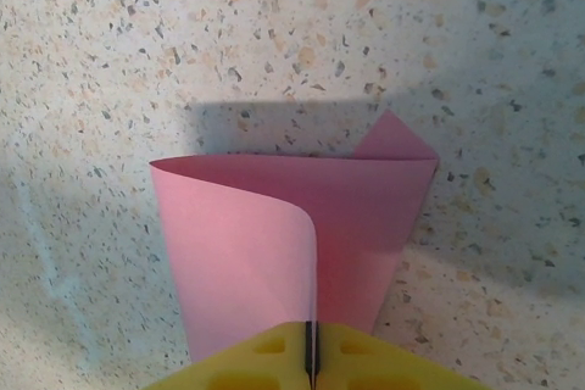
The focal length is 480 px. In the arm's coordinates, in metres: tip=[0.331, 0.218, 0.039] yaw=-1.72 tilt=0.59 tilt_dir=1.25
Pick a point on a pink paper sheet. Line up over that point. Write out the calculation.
Pink paper sheet: pixel (277, 240)
Going straight down, the gripper lands at: (383, 275)
Error right in the picture ≈ -0.028 m
Error up in the picture ≈ 0.003 m
Picture right, in the arm's axes = (cos(yaw), sin(yaw)) = (cos(-1.72), sin(-1.72)) = (-0.149, -0.989)
Picture up, in the arm's axes = (-sin(yaw), cos(yaw)) = (0.989, -0.149)
Move = error right × picture right + error up × picture up = -0.028 × (-0.149, -0.989) + 0.003 × (0.989, -0.149) = (0.007, 0.027) m
Target = tip + move = (0.331, 0.218) + (0.007, 0.027) = (0.338, 0.245) m
Length of the move = √(0.007² + 0.027²) = 0.028 m
Already lined up (within 0.02 m)? 0.028 ≥ 0.02, so no
